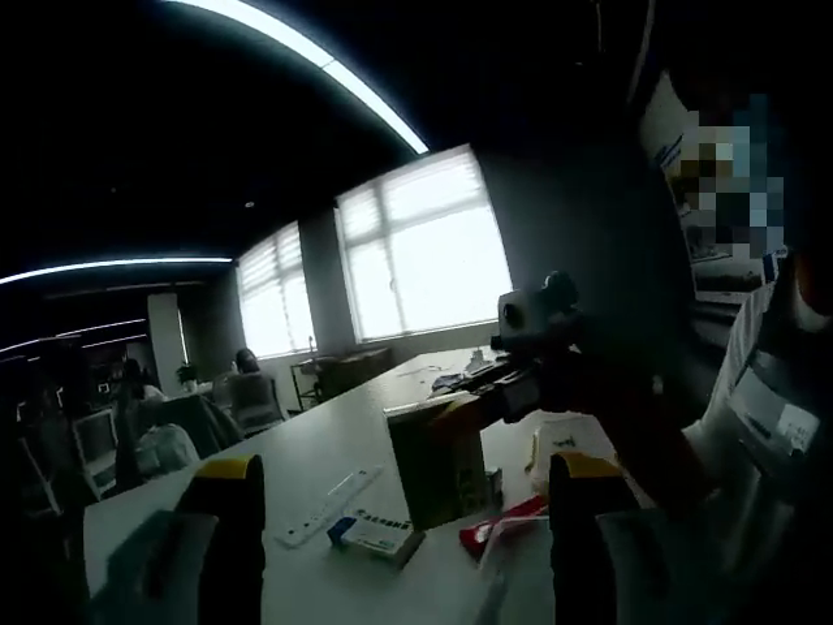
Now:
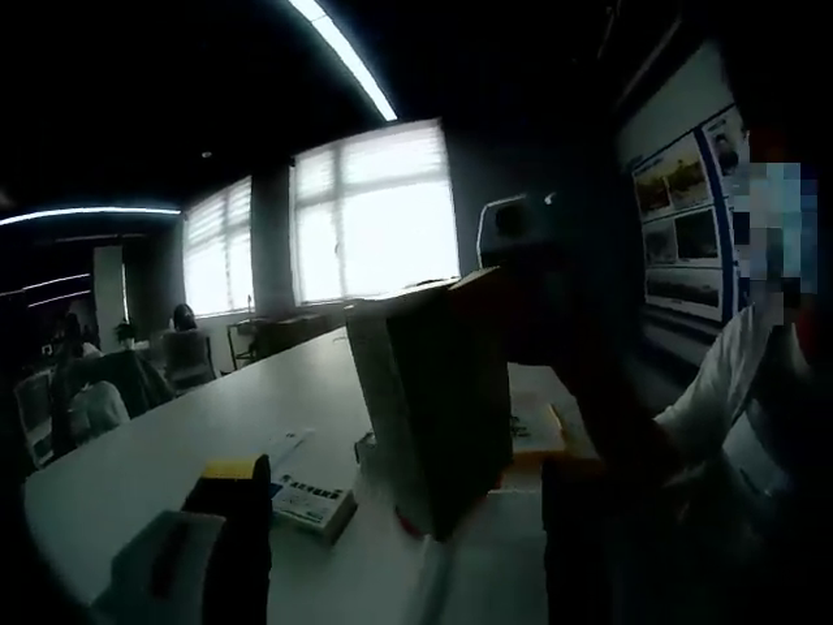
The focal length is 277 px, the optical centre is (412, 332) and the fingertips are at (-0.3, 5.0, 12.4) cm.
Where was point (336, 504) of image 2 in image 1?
[406, 534]
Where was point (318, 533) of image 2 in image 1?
[389, 559]
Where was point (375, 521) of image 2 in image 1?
[440, 547]
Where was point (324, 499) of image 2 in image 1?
[396, 529]
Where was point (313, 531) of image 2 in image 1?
[385, 558]
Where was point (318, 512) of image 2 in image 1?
[389, 541]
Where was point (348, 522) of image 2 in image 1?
[416, 549]
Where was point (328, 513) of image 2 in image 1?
[399, 542]
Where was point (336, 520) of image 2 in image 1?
[406, 547]
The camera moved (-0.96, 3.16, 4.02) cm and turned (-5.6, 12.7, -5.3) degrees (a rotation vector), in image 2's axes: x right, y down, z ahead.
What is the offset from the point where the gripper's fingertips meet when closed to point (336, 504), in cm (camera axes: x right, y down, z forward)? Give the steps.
In image 1: (406, 534)
Lens distortion: too large to triangulate
Depth ≈ 28.5 cm
Right of the camera ≈ -9.3 cm
Down from the camera ≈ 21.3 cm
Offset = (right, down, depth) - fingertips = (-9.3, 21.3, 28.5) - (-0.3, 5.0, 12.4) = (-9.0, 16.3, 16.1) cm
If I closed now, would that point be between the fingertips? no
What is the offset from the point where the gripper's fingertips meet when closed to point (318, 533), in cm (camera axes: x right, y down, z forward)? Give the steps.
In image 1: (389, 559)
Lens distortion: too large to triangulate
Depth ≈ 24.8 cm
Right of the camera ≈ -11.0 cm
Down from the camera ≈ 23.6 cm
Offset = (right, down, depth) - fingertips = (-11.0, 23.6, 24.8) - (-0.3, 5.0, 12.4) = (-10.7, 18.6, 12.4) cm
If I closed now, would that point be between the fingertips? no
